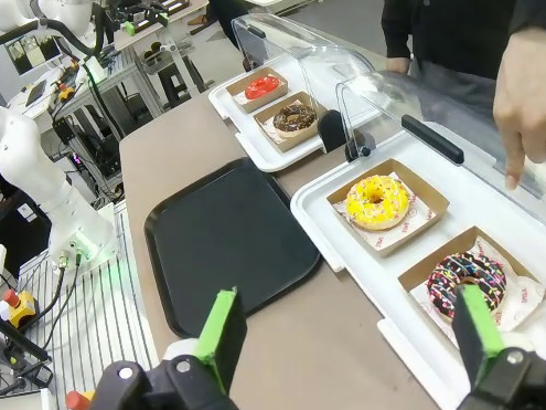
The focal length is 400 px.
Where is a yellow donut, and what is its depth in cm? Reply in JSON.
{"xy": [378, 201], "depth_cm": 58.8}
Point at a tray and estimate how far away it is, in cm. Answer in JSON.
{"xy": [481, 207], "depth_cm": 55.6}
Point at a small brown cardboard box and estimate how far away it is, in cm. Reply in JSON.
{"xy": [391, 166], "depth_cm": 63.7}
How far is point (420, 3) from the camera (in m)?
0.693
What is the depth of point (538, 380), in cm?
8.2
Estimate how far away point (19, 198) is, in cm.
143.5
